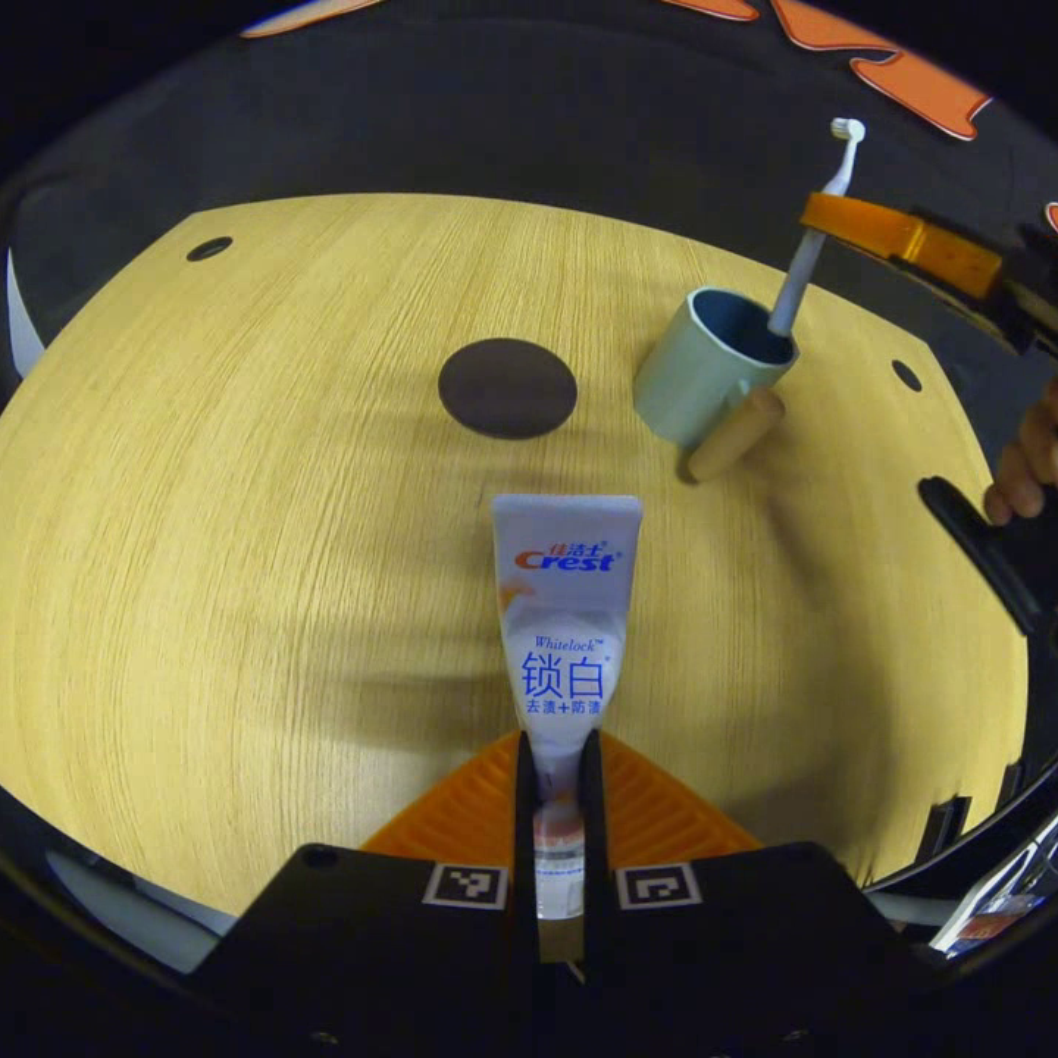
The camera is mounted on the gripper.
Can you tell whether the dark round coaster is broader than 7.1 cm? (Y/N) Y.
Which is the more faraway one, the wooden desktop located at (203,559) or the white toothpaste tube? wooden desktop
